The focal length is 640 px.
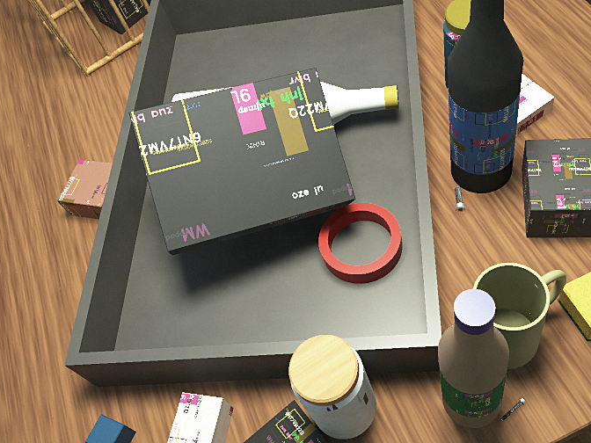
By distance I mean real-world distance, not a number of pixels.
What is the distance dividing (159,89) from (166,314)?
1.209 feet

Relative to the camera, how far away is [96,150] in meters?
0.970

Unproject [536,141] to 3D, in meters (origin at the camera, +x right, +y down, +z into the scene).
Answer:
(0.280, -0.093, 0.735)

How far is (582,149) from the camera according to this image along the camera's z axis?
2.348 ft

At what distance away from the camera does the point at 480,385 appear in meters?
0.529

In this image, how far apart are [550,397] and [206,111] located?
48.0 centimetres

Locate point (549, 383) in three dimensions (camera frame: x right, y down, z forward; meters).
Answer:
(0.261, 0.167, 0.649)

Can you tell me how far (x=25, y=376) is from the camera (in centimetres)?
79.3

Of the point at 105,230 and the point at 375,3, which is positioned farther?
the point at 375,3

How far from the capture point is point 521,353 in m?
0.631

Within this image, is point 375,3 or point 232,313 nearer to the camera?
point 232,313

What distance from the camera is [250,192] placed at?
72.7cm

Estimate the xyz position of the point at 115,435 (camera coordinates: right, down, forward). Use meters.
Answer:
(-0.190, 0.227, 0.692)

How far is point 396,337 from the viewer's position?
0.634m

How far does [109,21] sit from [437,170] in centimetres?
62.6

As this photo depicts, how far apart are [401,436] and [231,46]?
0.655 meters

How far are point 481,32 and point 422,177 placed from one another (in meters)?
0.182

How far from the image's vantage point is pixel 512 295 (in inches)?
26.23

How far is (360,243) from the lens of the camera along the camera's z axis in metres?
0.783

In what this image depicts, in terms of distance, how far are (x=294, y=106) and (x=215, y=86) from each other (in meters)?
0.279
